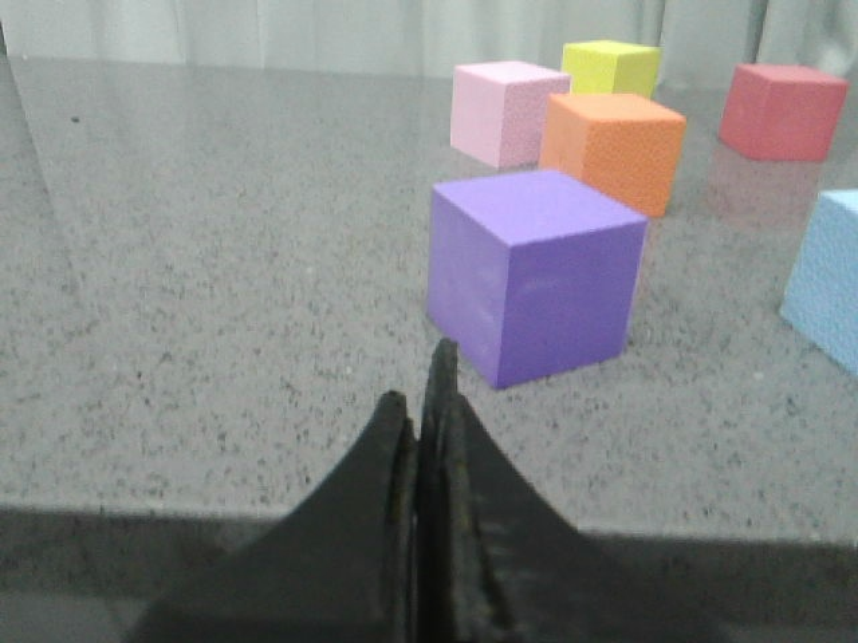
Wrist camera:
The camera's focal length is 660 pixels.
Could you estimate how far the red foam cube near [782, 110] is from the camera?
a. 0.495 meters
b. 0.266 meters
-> a. 0.495 meters
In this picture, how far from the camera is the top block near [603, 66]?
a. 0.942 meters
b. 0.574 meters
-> b. 0.574 meters
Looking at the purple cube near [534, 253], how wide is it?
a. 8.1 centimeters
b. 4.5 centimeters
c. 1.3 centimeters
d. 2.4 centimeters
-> a. 8.1 centimeters
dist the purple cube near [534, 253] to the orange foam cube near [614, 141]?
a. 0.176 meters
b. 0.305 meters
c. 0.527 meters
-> a. 0.176 meters
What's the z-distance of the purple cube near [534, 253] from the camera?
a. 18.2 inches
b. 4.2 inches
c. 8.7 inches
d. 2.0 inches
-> c. 8.7 inches
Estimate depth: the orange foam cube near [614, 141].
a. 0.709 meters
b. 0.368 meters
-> b. 0.368 meters
